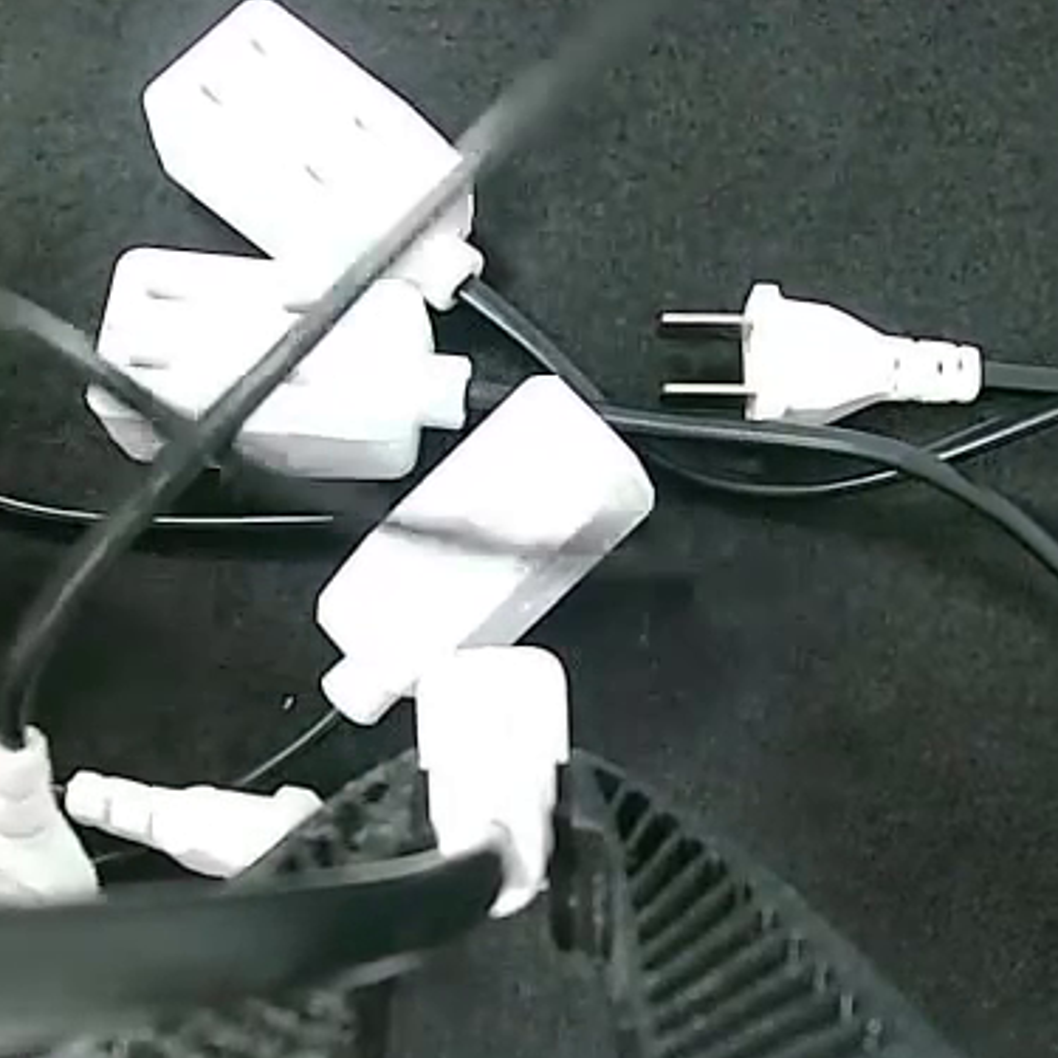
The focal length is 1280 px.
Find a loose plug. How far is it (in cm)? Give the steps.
Pixel: (825, 354)
Opposite edges: (818, 423), (826, 305)
Span in the image = √((826 − 818)² + (423 − 305)²) = 118 px
Physical span ≈ 1.9 cm
Distance = focal length × physical span ÷ span in the image = 1280 × 1.9 ÷ 118 = 20.6 cm
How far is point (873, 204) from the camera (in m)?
0.221
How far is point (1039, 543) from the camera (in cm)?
20.1
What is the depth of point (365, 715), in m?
0.184
